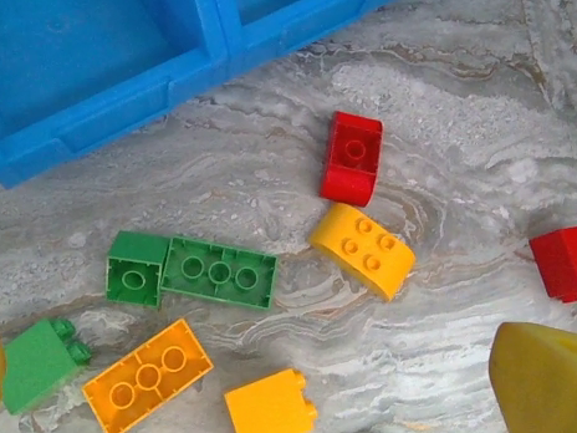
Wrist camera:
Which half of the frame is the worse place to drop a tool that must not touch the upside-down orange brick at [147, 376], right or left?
left
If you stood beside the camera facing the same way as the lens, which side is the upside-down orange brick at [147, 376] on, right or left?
left
